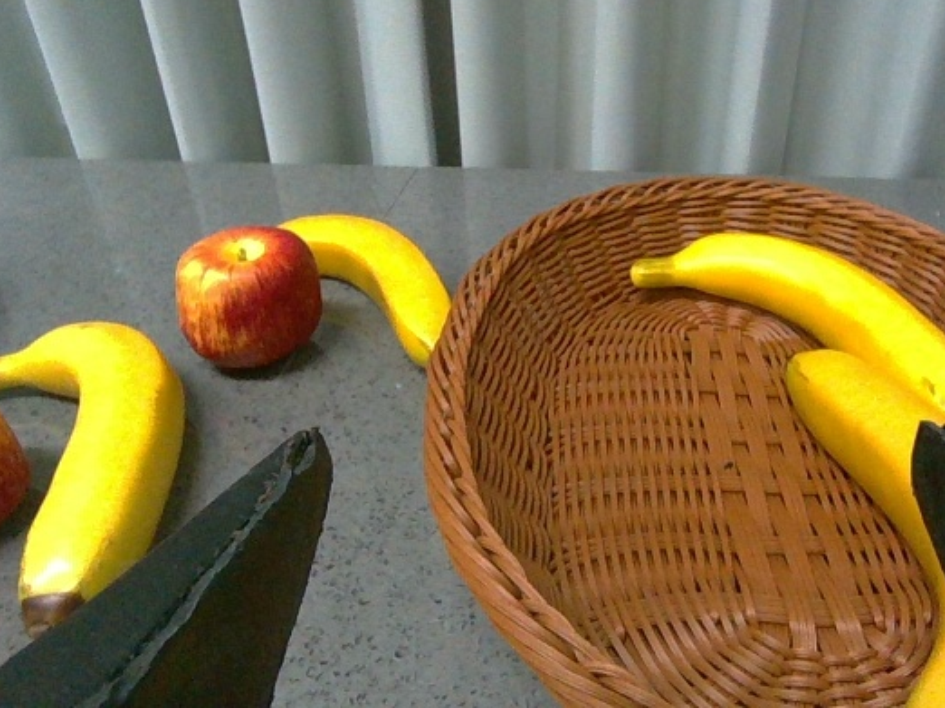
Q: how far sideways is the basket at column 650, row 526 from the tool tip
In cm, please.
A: Measured sideways from the fingers, the position of the basket at column 650, row 526 is 3.4 centimeters to the right.
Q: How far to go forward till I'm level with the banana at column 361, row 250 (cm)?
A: The axial distance from the jaws to the banana at column 361, row 250 is 29.8 centimeters.
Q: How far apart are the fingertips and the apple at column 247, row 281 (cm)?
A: The straight-line distance between the gripper tips and the apple at column 247, row 281 is 29.4 centimeters.
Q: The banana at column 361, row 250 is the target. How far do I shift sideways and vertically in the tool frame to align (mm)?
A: The in-plane displacement from the gripper axis to the banana at column 361, row 250 amounts to 114 millimeters to the left and 126 millimeters down.
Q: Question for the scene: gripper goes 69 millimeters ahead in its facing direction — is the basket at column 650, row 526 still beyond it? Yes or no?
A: yes
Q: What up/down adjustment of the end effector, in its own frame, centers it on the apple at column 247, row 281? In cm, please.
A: In the tool frame, the vertical correction needed to align with the apple at column 247, row 281 is 10.6 centimeters down.
